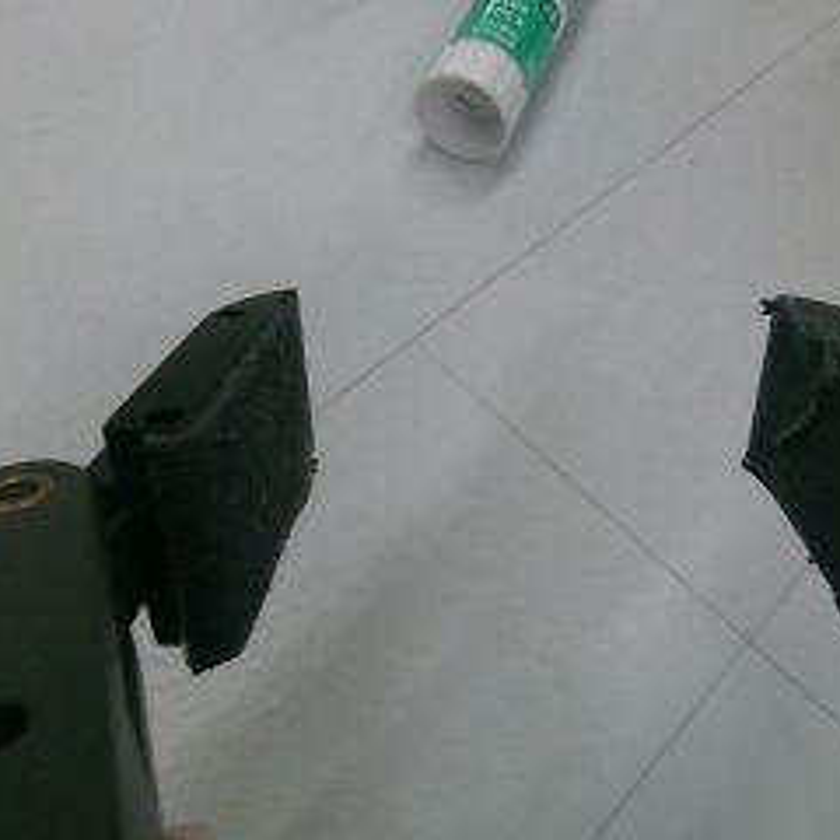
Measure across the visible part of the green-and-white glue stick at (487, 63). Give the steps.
Actual size ≈ 2.2 cm
Edge pixels: (453, 46), (534, 87)
Size in the image = √((534 − 453)² + (87 − 46)²) = 91 px
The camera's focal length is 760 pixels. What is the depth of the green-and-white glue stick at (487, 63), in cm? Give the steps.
Distance = focal length × actual size ÷ size in the image = 760 × 2.2 ÷ 91 = 18.4 cm
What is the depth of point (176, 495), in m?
0.07
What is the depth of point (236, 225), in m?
0.18
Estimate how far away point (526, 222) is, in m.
0.19
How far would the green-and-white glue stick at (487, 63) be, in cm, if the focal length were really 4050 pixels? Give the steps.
Distance = focal length × actual size ÷ size in the image = 4050 × 2.2 ÷ 91 = 97.9 cm
